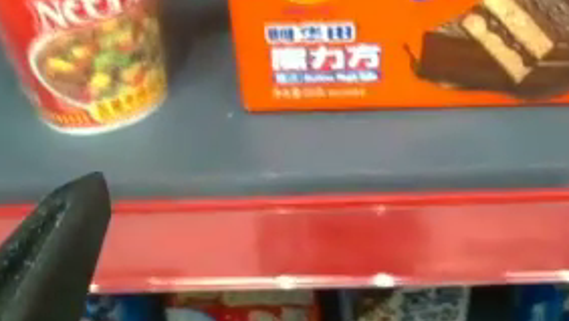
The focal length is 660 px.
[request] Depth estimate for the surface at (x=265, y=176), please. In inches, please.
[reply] 11.1 in
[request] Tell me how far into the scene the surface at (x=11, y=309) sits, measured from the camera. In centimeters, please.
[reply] 8.6 cm
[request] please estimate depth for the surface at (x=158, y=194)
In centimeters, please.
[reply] 28.6 cm
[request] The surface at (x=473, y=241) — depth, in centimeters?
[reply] 27.1 cm
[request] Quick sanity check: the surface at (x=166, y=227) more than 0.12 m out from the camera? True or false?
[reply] true
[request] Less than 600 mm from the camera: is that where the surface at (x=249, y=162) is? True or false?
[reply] true
